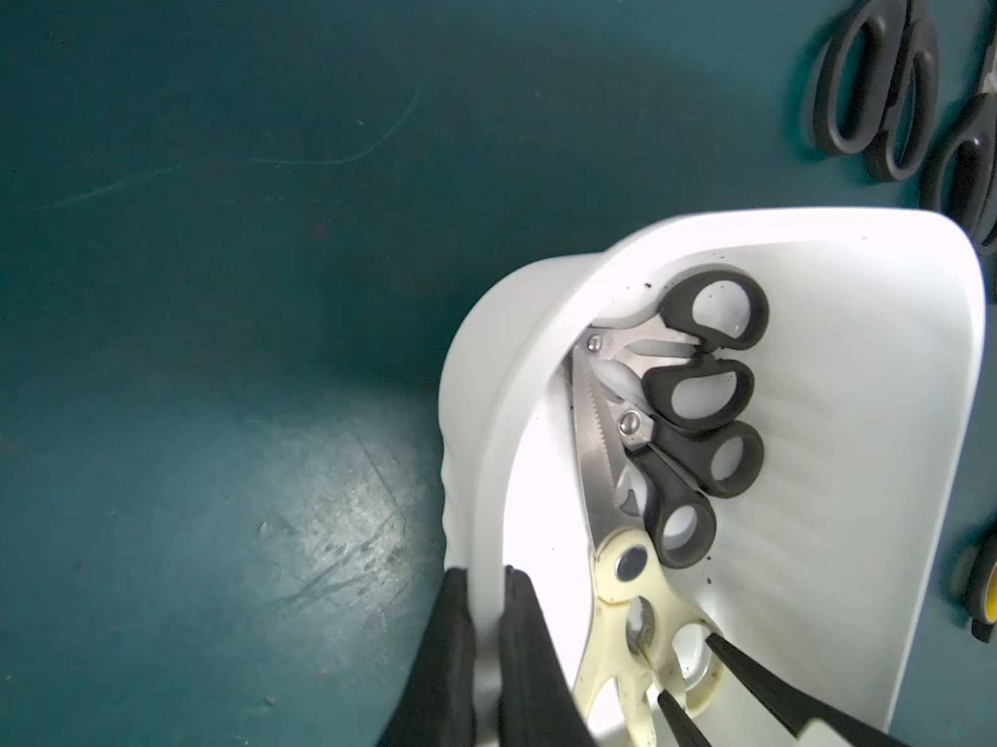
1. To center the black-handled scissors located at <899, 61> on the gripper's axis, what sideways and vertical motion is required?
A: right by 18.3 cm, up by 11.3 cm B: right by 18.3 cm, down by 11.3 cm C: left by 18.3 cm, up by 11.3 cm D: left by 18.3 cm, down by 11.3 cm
A
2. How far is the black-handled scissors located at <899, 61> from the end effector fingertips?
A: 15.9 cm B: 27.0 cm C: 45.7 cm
B
